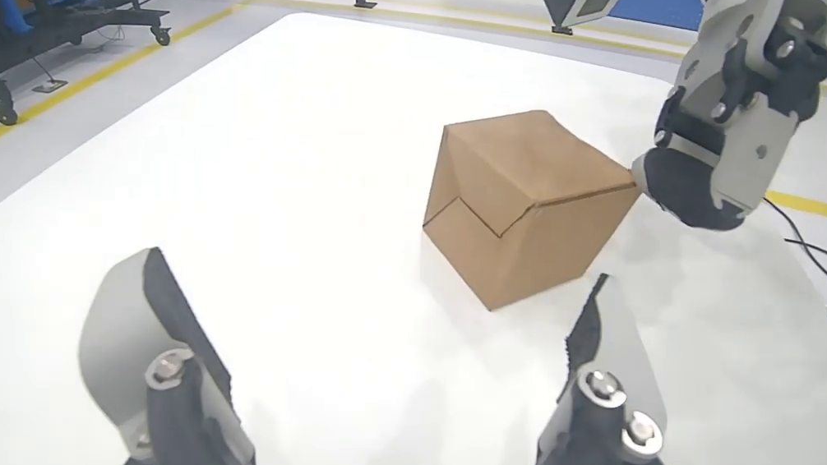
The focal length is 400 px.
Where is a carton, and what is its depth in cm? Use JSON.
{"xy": [523, 205], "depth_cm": 19.2}
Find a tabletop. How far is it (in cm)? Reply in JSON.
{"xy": [220, 149], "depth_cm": 33.3}
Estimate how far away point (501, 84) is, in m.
0.482
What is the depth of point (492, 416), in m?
0.191
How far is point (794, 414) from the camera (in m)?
0.203
